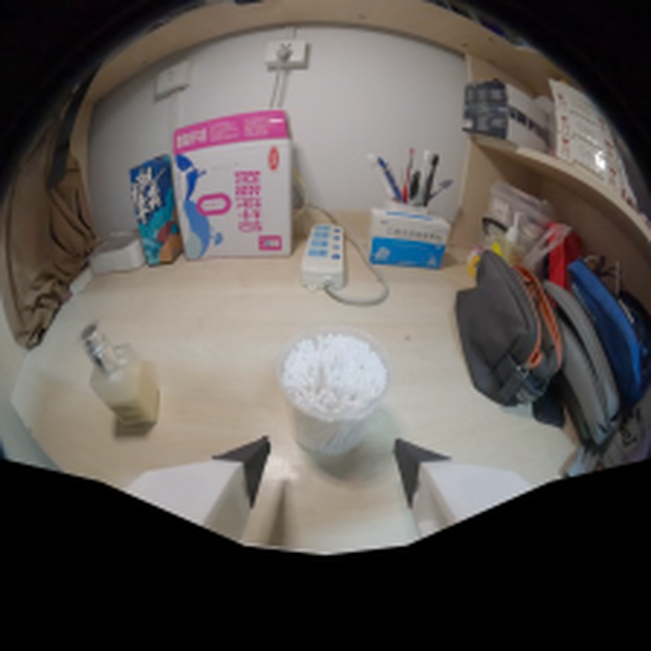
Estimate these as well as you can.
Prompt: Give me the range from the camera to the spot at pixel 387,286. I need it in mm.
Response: Seen from the camera, the spot at pixel 387,286 lies at a depth of 400mm.

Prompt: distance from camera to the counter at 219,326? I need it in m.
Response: Relative to the camera, the counter at 219,326 sits at a depth of 0.315m.

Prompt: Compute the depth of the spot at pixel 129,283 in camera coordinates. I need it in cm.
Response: The spot at pixel 129,283 appears at a camera distance of 40.2cm.

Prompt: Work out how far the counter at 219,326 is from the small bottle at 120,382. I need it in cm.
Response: The 3D distance between the counter at 219,326 and the small bottle at 120,382 comes to 16.6cm.

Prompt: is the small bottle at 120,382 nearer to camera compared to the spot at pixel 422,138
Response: Yes

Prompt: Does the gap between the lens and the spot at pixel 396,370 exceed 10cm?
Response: Yes

